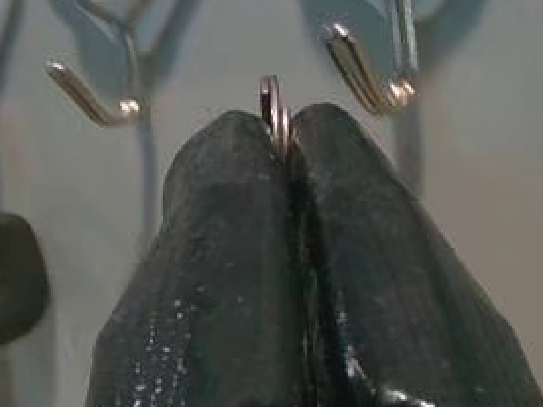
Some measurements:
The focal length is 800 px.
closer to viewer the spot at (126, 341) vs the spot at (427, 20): spot at (126, 341)
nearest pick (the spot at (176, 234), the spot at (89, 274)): spot at (176, 234)
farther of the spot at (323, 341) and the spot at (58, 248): spot at (58, 248)
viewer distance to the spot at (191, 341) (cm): 6.2
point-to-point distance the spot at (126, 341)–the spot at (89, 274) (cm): 12.7
